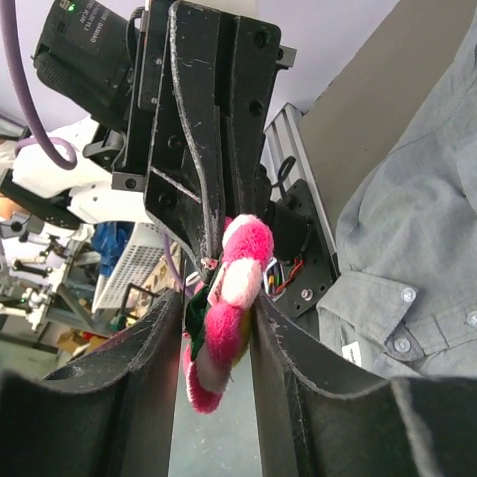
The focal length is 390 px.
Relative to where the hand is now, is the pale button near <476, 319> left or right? Right
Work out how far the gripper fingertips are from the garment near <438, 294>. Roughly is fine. 24 cm
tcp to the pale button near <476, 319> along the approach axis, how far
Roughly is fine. 6 cm
